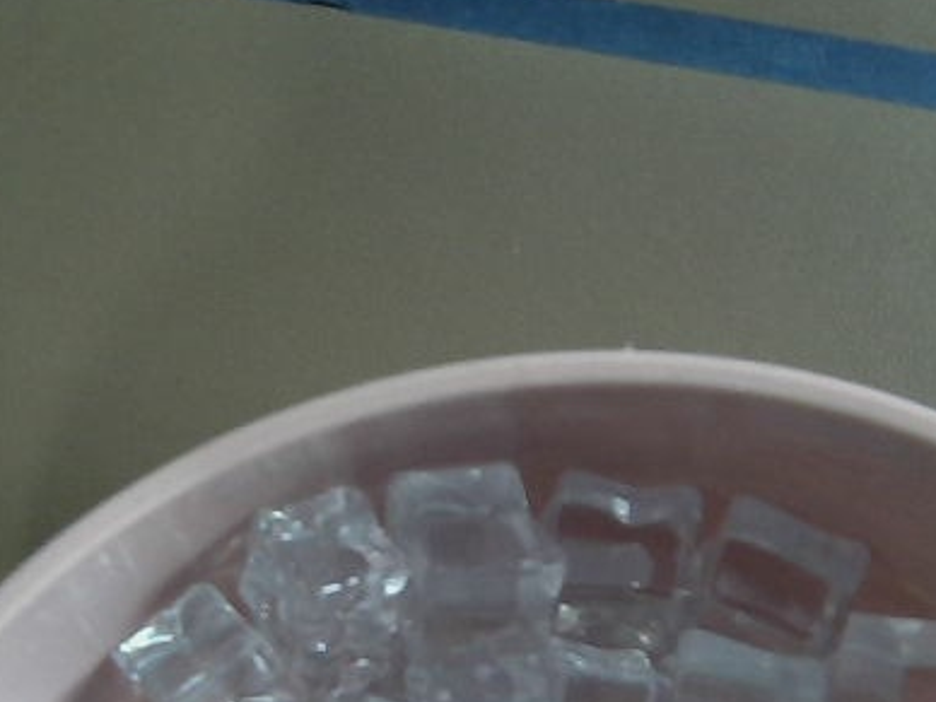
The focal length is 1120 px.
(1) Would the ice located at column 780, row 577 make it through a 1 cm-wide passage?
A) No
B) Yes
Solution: A)
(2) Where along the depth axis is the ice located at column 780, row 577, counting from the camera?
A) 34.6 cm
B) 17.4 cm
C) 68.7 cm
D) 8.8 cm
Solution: B)
